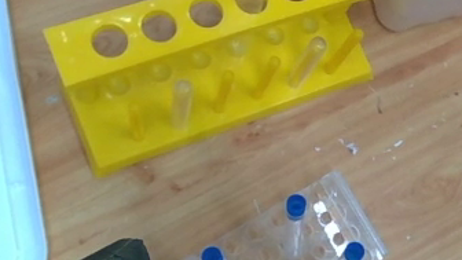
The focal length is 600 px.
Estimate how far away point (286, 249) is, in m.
0.447
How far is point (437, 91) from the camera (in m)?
0.519
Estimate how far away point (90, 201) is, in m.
0.430
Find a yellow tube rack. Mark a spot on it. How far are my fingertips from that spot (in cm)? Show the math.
Where the fingertips would meet: at (314, 257), depth: about 14.9 cm
Yellow tube rack: at (179, 40), depth: about 37.4 cm
Ahead = object depth - fingertip depth = 37.4 - 14.9 = 22.5 cm
Right of the fingertips: about -8.6 cm
Down from the fingertips: about -10.9 cm
Total distance = sqrt(ahead^2 + right^2 + down^2) = sqrt(22.5^2 + (-8.6)^2 + (-10.9)^2) = 26.4 cm
